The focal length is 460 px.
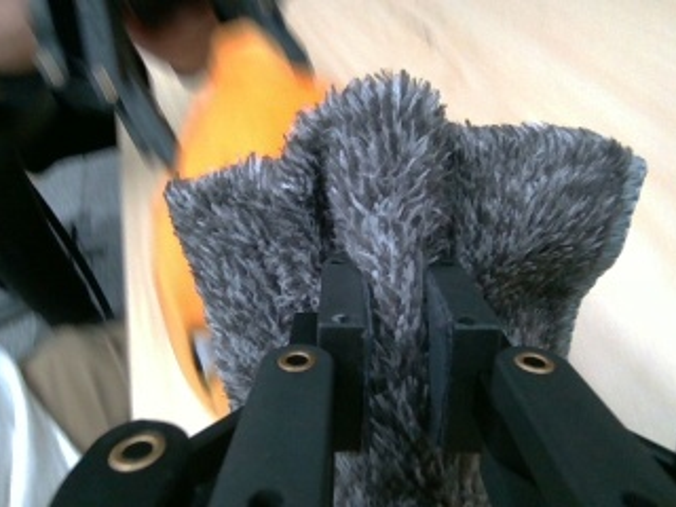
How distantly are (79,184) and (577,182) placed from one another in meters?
1.789

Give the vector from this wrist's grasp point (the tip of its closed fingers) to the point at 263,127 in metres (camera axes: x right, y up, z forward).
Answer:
(-0.034, 0.048, 0.038)

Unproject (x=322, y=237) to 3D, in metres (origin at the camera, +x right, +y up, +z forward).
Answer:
(-0.003, 0.003, 0.097)

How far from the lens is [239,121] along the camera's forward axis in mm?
154

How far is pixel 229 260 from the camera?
9.9 centimetres

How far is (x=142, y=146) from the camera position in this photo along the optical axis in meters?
0.166

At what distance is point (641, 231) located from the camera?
0.215 meters

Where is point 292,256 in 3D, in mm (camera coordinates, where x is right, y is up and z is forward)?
(-9, -1, 96)

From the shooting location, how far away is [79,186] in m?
1.586

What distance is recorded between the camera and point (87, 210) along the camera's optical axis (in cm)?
149.5

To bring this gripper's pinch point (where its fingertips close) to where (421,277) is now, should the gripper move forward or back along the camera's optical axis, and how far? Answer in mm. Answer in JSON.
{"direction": "back", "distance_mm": 23}

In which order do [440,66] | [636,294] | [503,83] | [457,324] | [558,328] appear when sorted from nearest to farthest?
[457,324] → [558,328] → [636,294] → [503,83] → [440,66]

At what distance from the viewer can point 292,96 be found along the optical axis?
0.157 meters

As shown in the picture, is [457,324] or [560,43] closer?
[457,324]

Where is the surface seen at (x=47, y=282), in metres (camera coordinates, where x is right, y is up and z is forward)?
(-0.294, -0.029, 0.465)

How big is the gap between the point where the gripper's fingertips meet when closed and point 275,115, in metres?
0.072

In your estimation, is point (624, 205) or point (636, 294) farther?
point (636, 294)

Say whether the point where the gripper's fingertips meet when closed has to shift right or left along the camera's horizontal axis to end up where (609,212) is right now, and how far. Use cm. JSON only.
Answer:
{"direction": "right", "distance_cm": 4.4}

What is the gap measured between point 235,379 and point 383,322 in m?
0.041

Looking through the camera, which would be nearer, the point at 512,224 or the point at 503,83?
the point at 512,224

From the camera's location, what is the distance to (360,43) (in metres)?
0.387

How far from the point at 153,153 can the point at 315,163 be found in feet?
0.307

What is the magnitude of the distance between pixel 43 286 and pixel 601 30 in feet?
1.782

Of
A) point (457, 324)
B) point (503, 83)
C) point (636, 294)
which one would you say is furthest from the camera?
point (503, 83)

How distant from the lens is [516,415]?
2.41 inches

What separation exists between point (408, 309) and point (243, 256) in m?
0.037

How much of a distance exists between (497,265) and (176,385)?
0.178 metres
